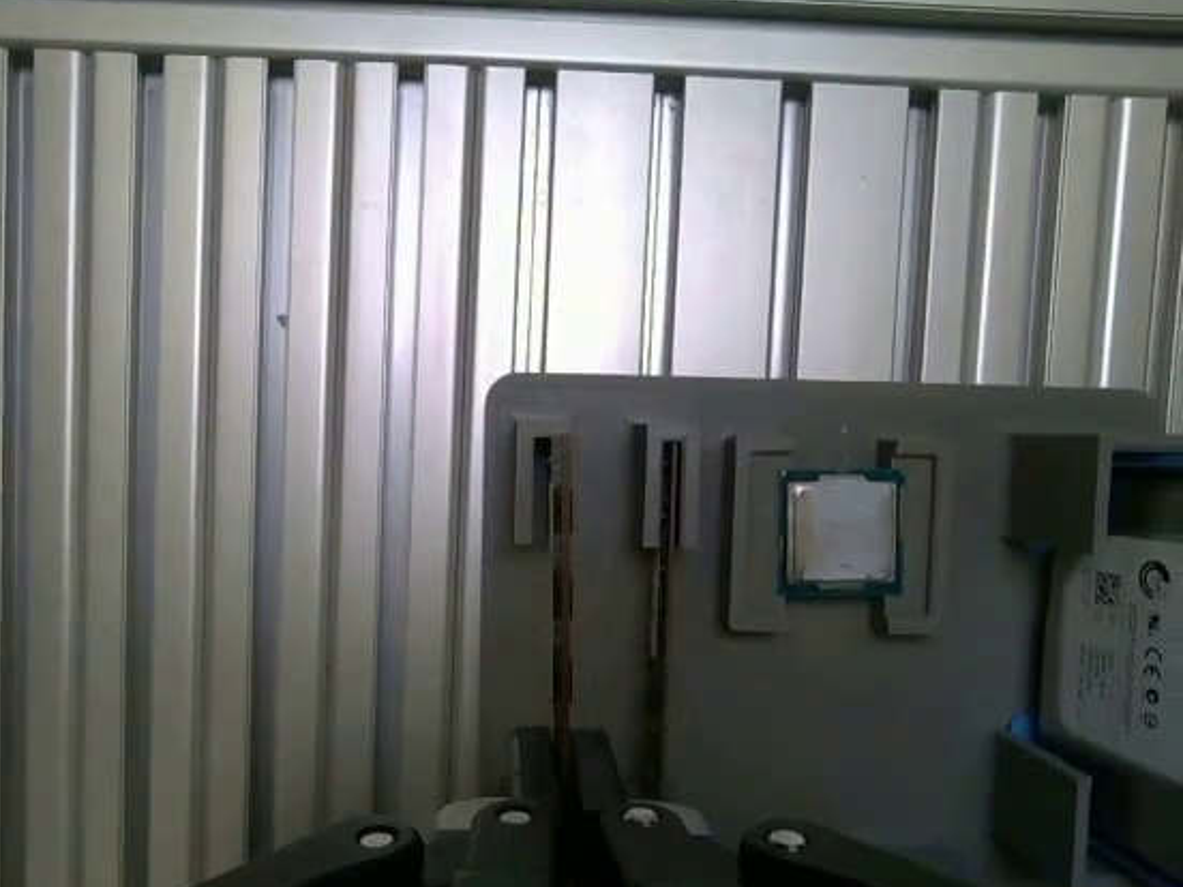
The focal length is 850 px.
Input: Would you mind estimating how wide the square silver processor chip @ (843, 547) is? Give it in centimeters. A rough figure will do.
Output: 3 centimeters
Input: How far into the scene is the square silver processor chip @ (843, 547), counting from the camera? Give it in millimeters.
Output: 245 millimeters
